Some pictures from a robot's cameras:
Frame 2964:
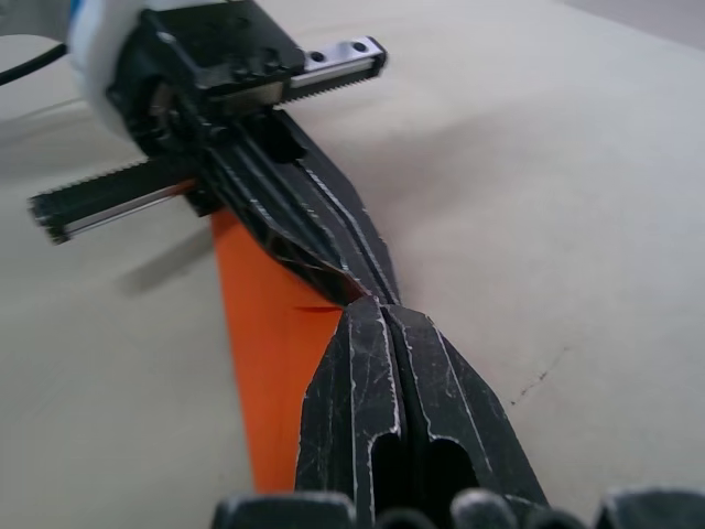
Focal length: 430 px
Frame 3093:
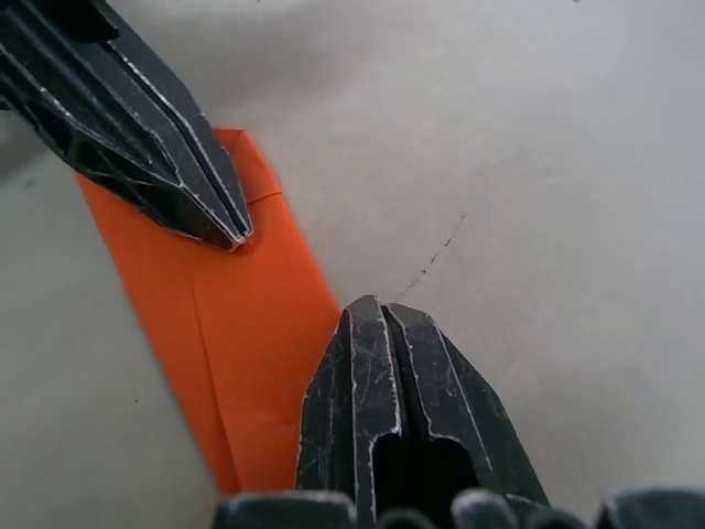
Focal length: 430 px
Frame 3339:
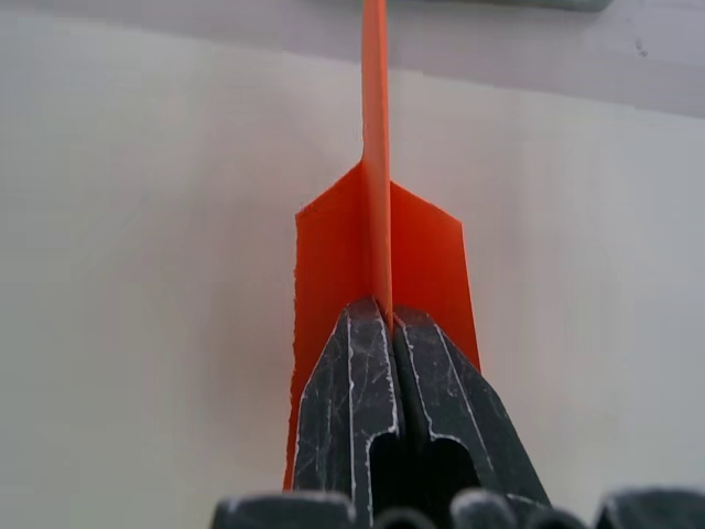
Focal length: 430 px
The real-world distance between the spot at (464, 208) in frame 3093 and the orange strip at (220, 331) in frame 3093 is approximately 7.2cm.
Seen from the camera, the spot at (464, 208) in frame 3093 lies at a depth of 12.1cm.
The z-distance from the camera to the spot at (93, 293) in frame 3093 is 10.4cm.
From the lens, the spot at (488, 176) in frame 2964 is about 15.4cm away.
